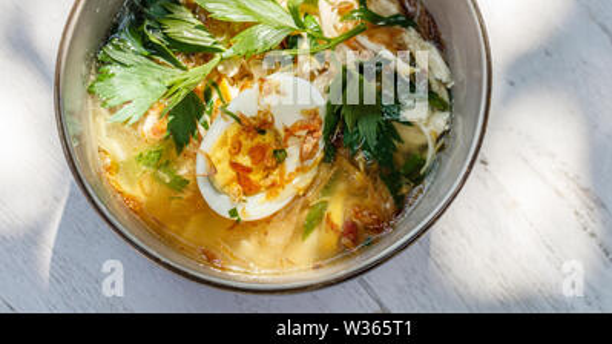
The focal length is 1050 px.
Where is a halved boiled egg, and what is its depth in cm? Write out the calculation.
Pixel: (263, 148)
Opposite edges: (217, 212), (309, 82)
Size in pixels = √((309 − 217)² + (212 − 82)²) = 159 px
Actual size ≈ 5.7 cm
Depth = focal length × actual size ÷ size in pixels = 1050 × 5.7 ÷ 159 = 37.6 cm
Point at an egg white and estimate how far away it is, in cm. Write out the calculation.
Pixel: (284, 115)
Opposite edges: (227, 217), (296, 77)
Size in pixels = √((296 − 227)² + (217 − 77)²) = 156 px
Actual size ≈ 5.5 cm
Depth = focal length × actual size ÷ size in pixels = 1050 × 5.5 ÷ 156 = 37.0 cm
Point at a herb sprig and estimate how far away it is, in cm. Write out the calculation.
Pixel: (365, 129)
Opposite edges: (339, 74), (402, 201)
Size in pixels = √((402 − 339)² + (201 − 74)²) = 142 px
Actual size ≈ 5.0 cm
Depth = focal length × actual size ÷ size in pixels = 1050 × 5.0 ÷ 142 = 37.0 cm
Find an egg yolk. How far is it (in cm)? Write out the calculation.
Pixel: (247, 158)
Opposite edges: (226, 192), (272, 120)
Size in pixels = √((272 − 226)² + (192 − 120)²) = 85 px
Actual size ≈ 3.0 cm
Depth = focal length × actual size ÷ size in pixels = 1050 × 3.0 ÷ 85 = 37.1 cm
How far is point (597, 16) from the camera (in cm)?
40.2
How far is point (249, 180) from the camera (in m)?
0.37
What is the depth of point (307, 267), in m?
0.37
